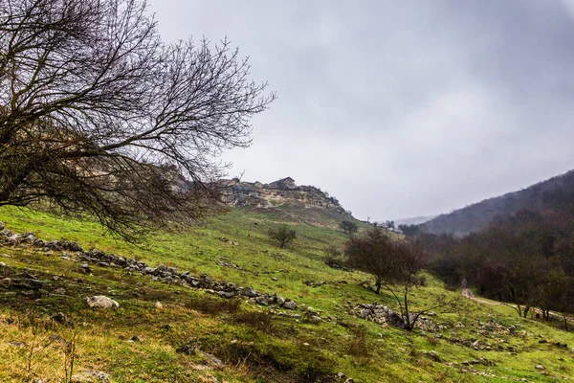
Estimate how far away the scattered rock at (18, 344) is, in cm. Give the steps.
Opposite edges: (8, 343), (26, 344)
Physical size ≈ 23.0 cm
Size in the image = √((26 − 8)² + (344 − 343)²) = 18 px
Focal length ≈ 270 px
Distance = focal length × physical size ÷ size in the image = 270 × 23.0 ÷ 18 = 345.0 cm
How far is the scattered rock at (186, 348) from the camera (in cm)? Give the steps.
Opposite edges: (176, 349), (197, 349)
Physical size ≈ 38.1 cm
Size in the image = 197 − 176 = 21 px
Distance = focal length × physical size ÷ size in the image = 270 × 38.1 ÷ 21 = 489.9 cm
